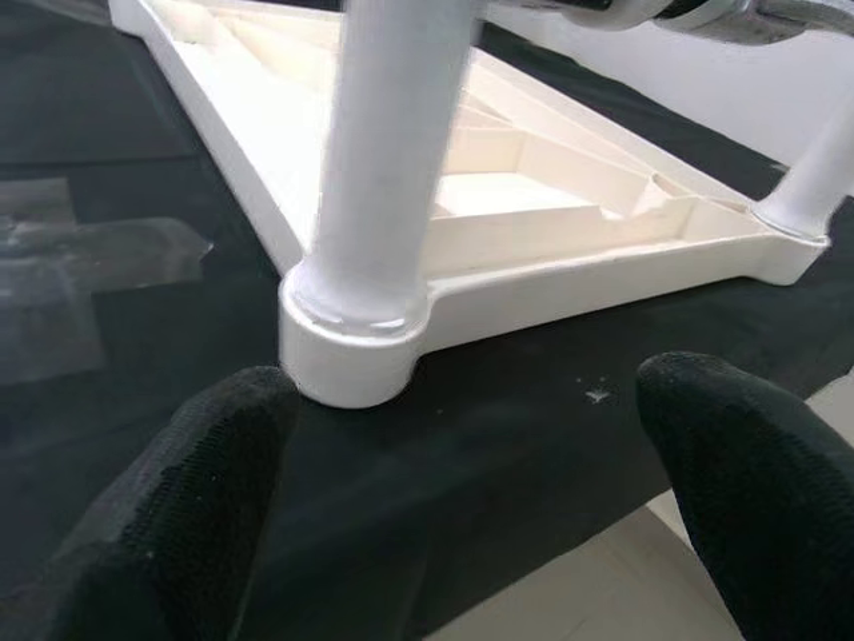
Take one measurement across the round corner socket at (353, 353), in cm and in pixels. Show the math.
Physical span ~ 5.1 cm
Opposite edges: (280, 333), (411, 370)
Apparent span = sqrt((411 - 280)**2 + (370 - 333)**2) = 136 px
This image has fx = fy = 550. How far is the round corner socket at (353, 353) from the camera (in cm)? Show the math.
Distance = focal length * physical span / apparent span = 550 * 5.1 / 136 = 20.6 cm
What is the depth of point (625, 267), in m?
0.280
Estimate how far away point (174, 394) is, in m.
0.207
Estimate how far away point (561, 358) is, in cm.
26.5
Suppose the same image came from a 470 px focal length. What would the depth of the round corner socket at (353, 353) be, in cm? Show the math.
Distance = focal length * physical span / apparent span = 470 * 5.1 / 136 = 17.6 cm
